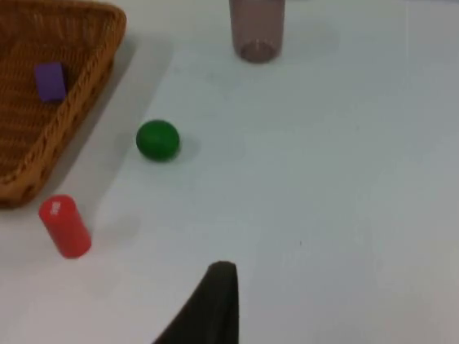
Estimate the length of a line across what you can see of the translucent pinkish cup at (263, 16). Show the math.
Real span ≈ 6.3 cm
Endpoints: (231, 16), (284, 16)
Span in the image = 284 - 231 = 53 px
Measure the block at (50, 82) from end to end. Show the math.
Real span ≈ 4.2 cm
Endpoints: (47, 62), (53, 101)
Span in the image = sqrt((53 - 47)^2 + (101 - 62)^2) = 39 px
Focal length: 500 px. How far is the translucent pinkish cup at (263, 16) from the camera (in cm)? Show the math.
Distance = focal length * real span / span in the image = 500 * 6.3 / 53 = 59.4 cm
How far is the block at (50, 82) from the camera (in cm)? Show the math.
Distance = focal length * real span / span in the image = 500 * 4.2 / 39 = 53.8 cm
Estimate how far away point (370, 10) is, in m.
0.731
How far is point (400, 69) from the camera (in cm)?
63.3
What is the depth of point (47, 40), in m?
0.636
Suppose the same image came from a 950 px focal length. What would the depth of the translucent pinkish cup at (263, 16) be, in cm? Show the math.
Distance = focal length * real span / span in the image = 950 * 6.3 / 53 = 112.9 cm
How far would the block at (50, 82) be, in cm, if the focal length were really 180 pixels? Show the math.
Distance = focal length * real span / span in the image = 180 * 4.2 / 39 = 19.4 cm
